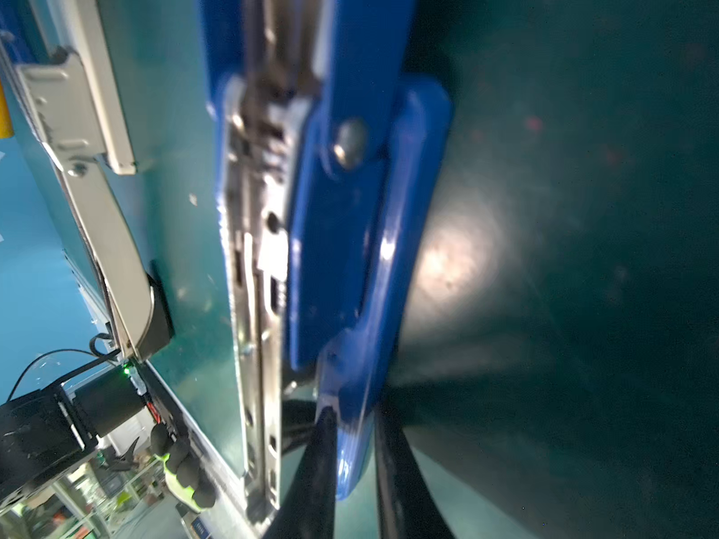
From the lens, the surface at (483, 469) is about 0.082 meters away.
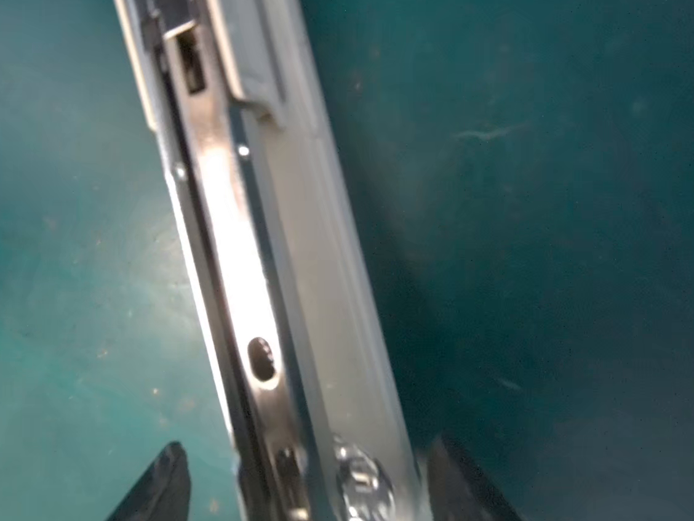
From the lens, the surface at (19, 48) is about 0.110 meters away.
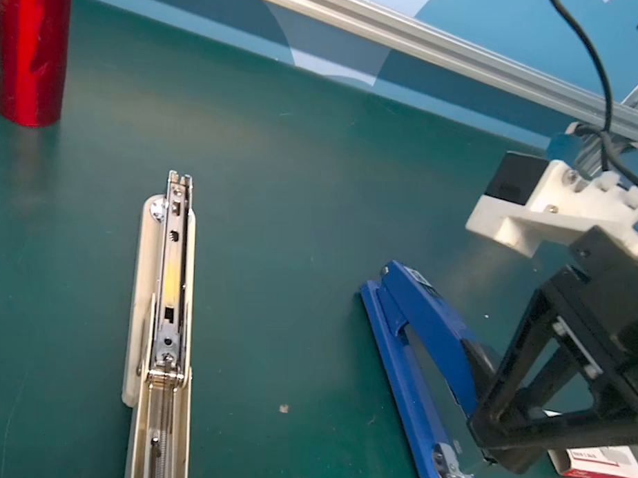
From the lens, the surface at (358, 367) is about 0.297 meters away.
